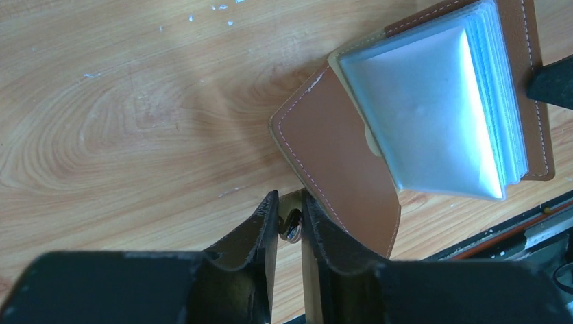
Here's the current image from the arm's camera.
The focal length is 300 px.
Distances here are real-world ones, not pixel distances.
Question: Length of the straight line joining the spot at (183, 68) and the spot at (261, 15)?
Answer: ~1.8 inches

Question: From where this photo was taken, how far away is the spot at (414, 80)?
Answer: 5.3 inches, roughly.

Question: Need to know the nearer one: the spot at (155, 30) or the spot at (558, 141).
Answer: Looks like the spot at (155, 30).

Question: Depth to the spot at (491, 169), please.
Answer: The spot at (491, 169) sits about 5.4 inches away.

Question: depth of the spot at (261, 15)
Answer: Maybe 5.8 inches.

